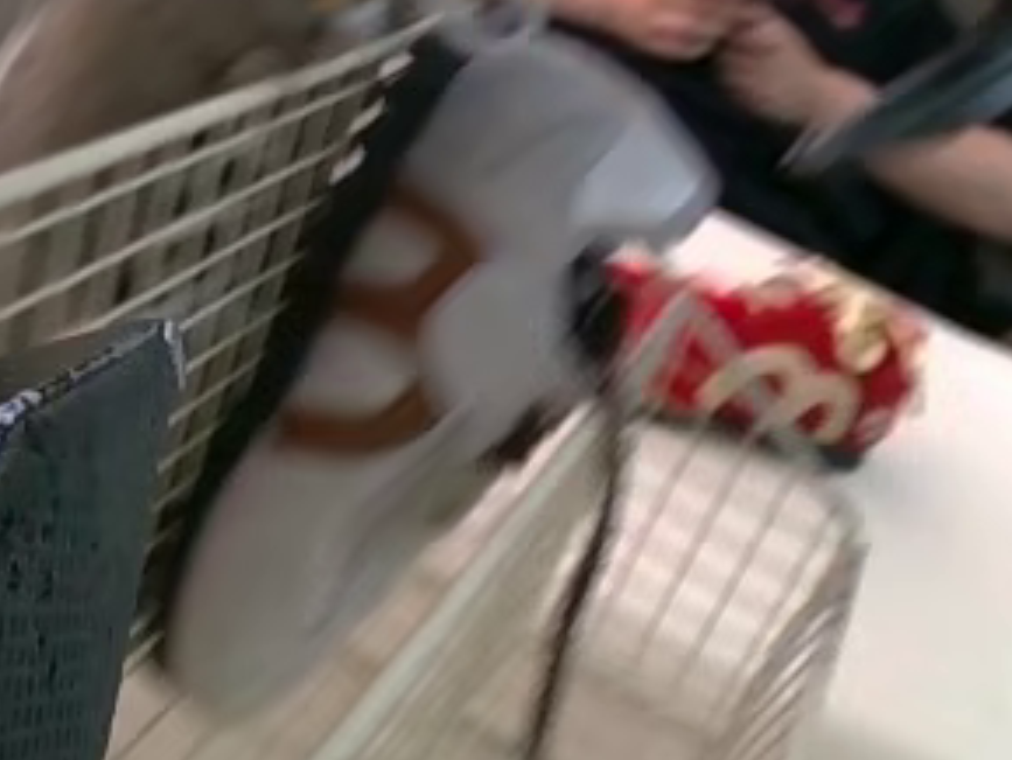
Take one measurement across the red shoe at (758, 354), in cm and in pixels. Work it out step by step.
Physical size ≈ 6.9 cm
Opposite edges: (737, 429), (781, 274)
Size in pixels = √((781 − 737)² + (429 − 274)²) = 161 px
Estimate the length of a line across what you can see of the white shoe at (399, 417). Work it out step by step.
Physical size ≈ 16.4 cm
Opposite edges: (206, 707), (626, 77)
Size in pixels = √((626 − 206)² + (707 − 77)²) = 757 px
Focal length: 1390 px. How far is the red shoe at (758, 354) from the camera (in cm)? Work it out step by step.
Distance = focal length × physical size / size in pixels = 1390 × 6.9 / 161 = 59.6 cm
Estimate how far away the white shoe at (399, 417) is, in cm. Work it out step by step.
Distance = focal length × physical size / size in pixels = 1390 × 16.4 / 757 = 30.1 cm
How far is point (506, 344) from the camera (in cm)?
27.2
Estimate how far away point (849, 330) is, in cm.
57.9
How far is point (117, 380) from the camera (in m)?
0.090
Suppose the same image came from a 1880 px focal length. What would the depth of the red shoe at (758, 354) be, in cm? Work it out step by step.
Distance = focal length × physical size / size in pixels = 1880 × 6.9 / 161 = 80.6 cm
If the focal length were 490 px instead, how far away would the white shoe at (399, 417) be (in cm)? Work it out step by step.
Distance = focal length × physical size / size in pixels = 490 × 16.4 / 757 = 10.6 cm
